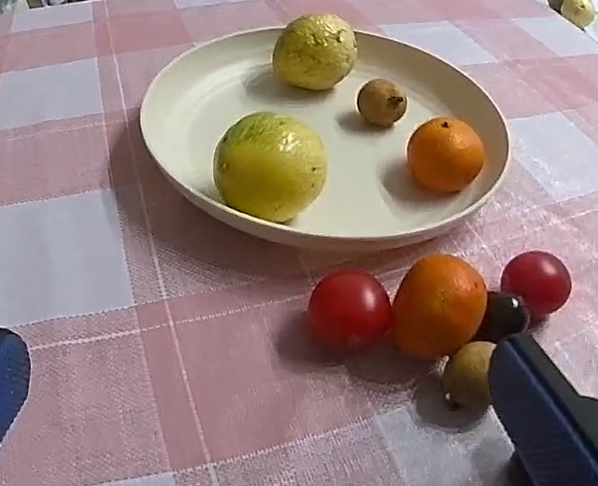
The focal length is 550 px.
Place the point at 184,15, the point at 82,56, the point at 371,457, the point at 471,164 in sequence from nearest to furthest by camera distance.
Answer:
the point at 371,457
the point at 471,164
the point at 82,56
the point at 184,15

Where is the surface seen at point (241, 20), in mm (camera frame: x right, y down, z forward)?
(-42, -167, 390)

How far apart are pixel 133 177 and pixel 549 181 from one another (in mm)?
220

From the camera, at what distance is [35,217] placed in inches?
9.02

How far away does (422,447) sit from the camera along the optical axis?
173mm

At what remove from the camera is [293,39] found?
28.7 cm

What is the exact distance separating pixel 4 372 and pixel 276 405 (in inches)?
4.02

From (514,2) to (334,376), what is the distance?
454 millimetres

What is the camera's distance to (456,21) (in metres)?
0.43

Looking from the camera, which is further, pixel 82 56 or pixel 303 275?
pixel 82 56

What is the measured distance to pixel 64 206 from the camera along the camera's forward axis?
23.7 centimetres

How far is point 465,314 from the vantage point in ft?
0.58

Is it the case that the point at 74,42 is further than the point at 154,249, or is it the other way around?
the point at 74,42

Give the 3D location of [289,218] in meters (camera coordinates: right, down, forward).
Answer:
(-0.004, -0.010, 0.225)

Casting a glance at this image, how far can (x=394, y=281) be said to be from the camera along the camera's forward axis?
0.23 m

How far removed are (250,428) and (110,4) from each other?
36.6 cm

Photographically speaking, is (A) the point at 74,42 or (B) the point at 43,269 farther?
(A) the point at 74,42

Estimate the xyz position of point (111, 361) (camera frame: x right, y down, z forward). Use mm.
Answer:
(-65, 43, 185)

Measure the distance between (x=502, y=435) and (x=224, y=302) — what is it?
0.11 meters

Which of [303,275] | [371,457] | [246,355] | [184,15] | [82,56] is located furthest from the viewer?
[184,15]

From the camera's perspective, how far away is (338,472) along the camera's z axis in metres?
0.17

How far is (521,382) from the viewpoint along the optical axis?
9.9cm
